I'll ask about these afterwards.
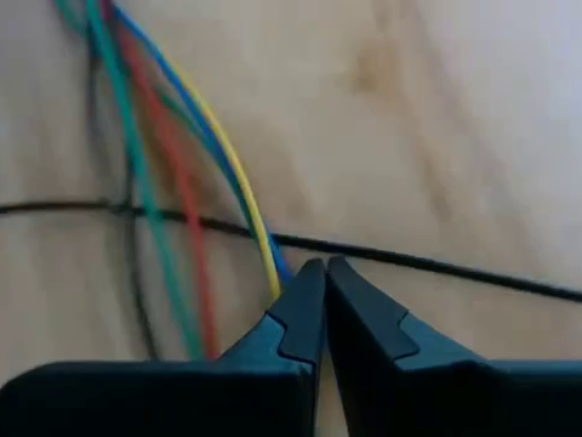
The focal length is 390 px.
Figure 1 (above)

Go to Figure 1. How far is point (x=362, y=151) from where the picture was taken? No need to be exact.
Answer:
It's roughly 119 millimetres from the lens.
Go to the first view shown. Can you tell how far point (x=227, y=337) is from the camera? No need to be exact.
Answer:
Around 118 millimetres.
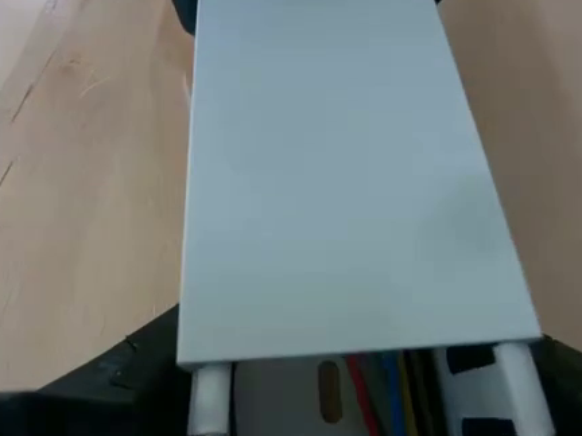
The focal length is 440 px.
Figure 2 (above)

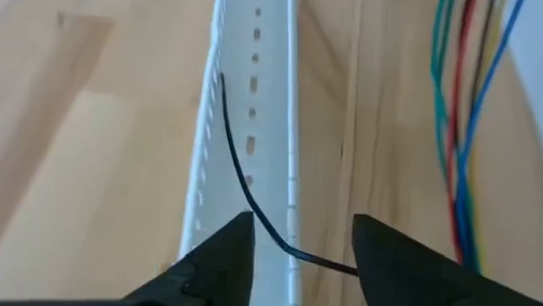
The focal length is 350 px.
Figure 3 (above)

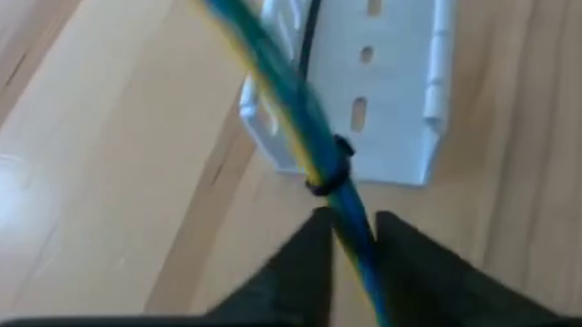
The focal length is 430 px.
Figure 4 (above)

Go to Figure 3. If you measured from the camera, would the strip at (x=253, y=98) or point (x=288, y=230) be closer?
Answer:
Closer: point (x=288, y=230)
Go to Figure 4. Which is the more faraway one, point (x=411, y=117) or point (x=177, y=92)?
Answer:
Probably point (x=177, y=92).
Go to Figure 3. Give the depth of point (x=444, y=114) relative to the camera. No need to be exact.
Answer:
Roughly 248 millimetres from the viewpoint.
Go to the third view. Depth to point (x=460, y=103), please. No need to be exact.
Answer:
Roughly 253 millimetres.
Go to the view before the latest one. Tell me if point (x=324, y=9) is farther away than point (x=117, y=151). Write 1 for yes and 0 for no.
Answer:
1
